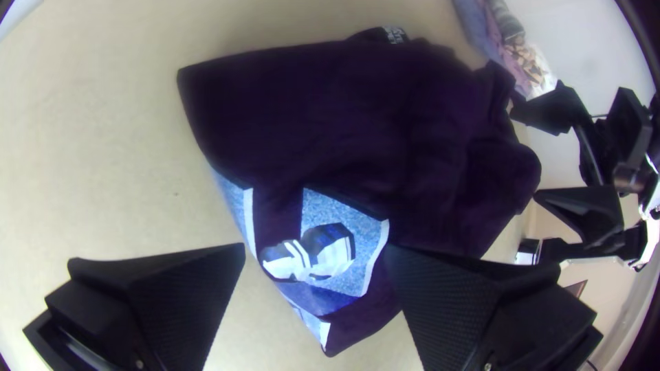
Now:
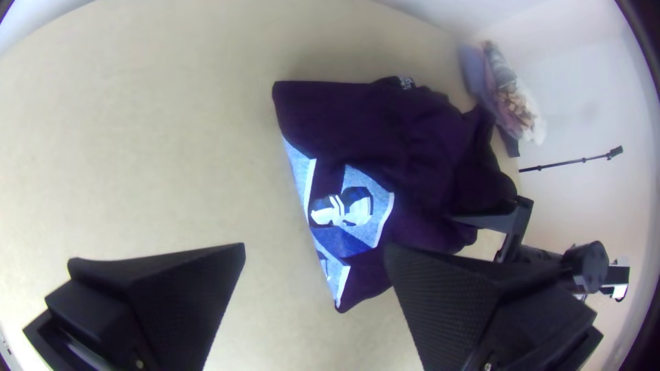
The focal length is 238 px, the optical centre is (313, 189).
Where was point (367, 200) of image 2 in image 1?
[344, 241]
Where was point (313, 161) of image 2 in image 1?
[249, 192]
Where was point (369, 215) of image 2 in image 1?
[350, 260]
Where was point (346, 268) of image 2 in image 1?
[326, 324]
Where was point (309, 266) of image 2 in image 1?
[280, 312]
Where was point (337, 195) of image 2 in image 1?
[296, 240]
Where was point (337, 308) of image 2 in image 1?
[325, 352]
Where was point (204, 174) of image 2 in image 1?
[122, 222]
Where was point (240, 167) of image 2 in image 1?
[162, 203]
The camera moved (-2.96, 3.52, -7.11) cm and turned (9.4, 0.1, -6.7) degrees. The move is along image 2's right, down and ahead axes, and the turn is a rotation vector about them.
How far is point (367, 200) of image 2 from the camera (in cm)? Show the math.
In image 1: (344, 241)
Lens distortion: small
Without the rotation = (344, 241) rotated by (-9.4, -0.1, 6.7) degrees = (336, 287)
Shift in y = 287 - 200 = 87 px
Pixels from centre = 287 - 189 = 98 px
Depth = (focal length * move down - pixels from centre * move ahead) / shift = (238 * 3.52 - 98 * (-7.11)) / 87 = (837.76 - (-696.78)) / 87 = 1534.54 / 87 = 17.6 cm
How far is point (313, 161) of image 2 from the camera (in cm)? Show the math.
In image 1: (249, 192)
Lens distortion: small
Without the rotation = (249, 192) rotated by (-9.4, -0.1, 6.7) degrees = (245, 224)
Shift in x = 245 - 313 = -68 px
Pixels from centre = 245 - 313 = -68 px
Depth = (focal length * move right - pixels from centre * move ahead) / shift = (238 * (-2.96) - (-68) * (-7.11)) / (-68) = (-704.48 - 483.48) / (-68) = -1187.96 / (-68) = 17.5 cm
